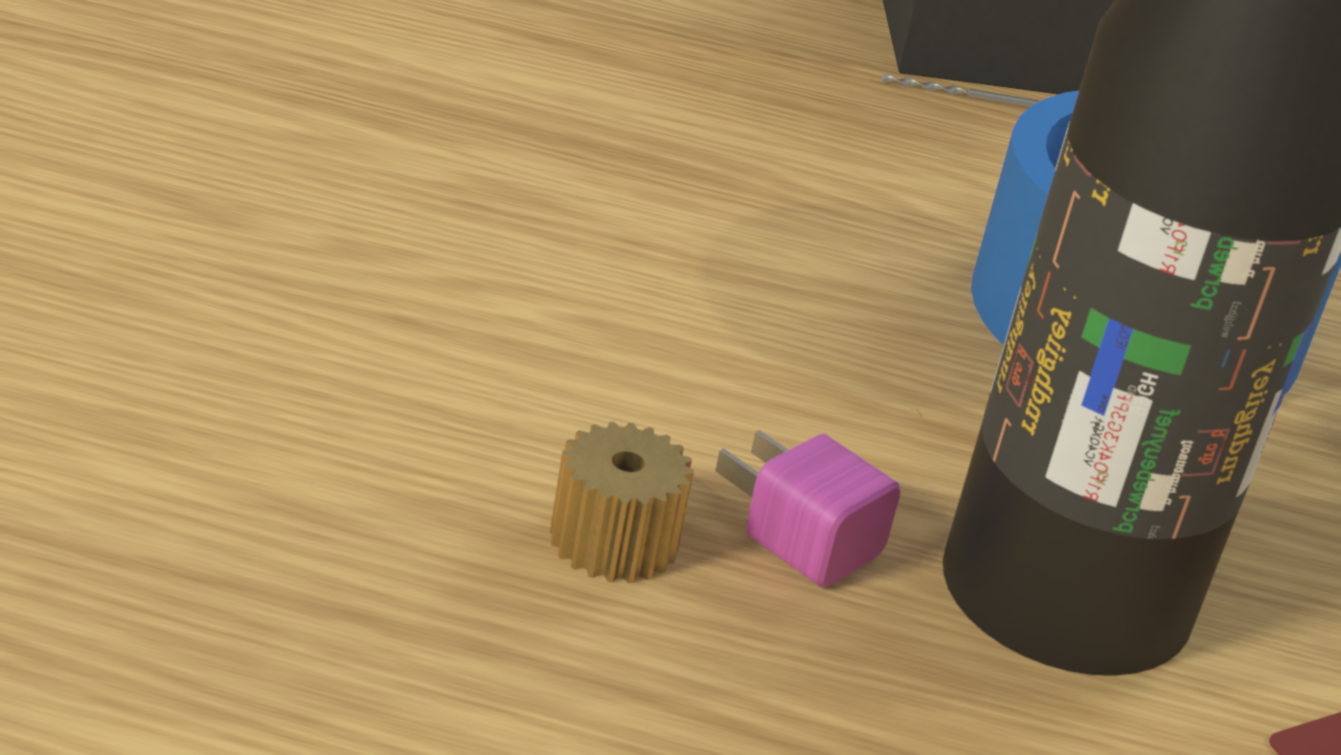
The actual distance between the spot at pixel column 737, row 707 and the charger seen at column 815, row 505 is close to 5.2 centimeters.
Looking through the camera, the spot at pixel column 1054, row 370 is about 44.7 centimeters away.
The gear seen at column 621, row 501 and the spot at pixel column 846, row 470 sit about 5.6 centimeters from each other.
The range from the camera to the charger seen at column 815, row 505 is 48.0 centimeters.
The photo places the gear seen at column 621, row 501 at a depth of 46.8 centimeters.
